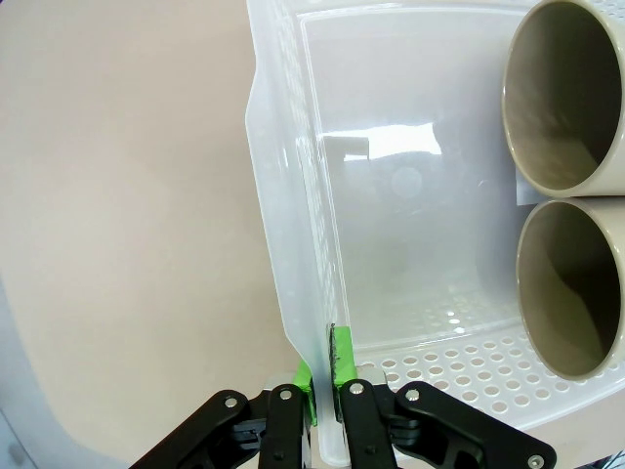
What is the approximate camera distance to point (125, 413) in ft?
0.977

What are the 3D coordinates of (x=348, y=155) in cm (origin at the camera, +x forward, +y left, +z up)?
(19.5, -2.1, 4.7)

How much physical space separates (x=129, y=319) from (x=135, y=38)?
22.5cm

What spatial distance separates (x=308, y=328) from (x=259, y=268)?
0.124 metres

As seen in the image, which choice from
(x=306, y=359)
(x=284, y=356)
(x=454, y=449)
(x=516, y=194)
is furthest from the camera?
(x=284, y=356)

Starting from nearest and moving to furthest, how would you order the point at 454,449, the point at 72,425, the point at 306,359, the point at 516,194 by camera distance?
the point at 454,449 < the point at 306,359 < the point at 516,194 < the point at 72,425

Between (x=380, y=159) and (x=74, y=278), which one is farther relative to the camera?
(x=74, y=278)

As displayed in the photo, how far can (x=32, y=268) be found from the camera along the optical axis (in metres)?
0.283

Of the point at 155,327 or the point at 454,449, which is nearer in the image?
the point at 454,449

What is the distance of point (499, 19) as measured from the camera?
0.164 metres

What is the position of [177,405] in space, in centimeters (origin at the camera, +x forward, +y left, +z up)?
(27.6, 12.0, -14.8)

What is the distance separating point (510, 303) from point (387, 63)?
16.9cm

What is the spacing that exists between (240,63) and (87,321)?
262mm

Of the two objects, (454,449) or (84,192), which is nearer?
(454,449)

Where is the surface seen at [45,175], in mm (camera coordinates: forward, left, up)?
(255, 244, 58)

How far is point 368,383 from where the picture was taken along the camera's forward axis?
10.1 cm

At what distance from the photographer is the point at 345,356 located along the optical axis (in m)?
0.121

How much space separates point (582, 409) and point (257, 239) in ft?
0.976

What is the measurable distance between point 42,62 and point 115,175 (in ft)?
0.515

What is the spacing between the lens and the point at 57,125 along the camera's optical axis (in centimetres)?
24.2

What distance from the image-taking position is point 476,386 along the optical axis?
16.3cm

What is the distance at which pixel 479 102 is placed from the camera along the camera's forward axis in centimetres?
17.8

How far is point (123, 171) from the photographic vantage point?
237mm
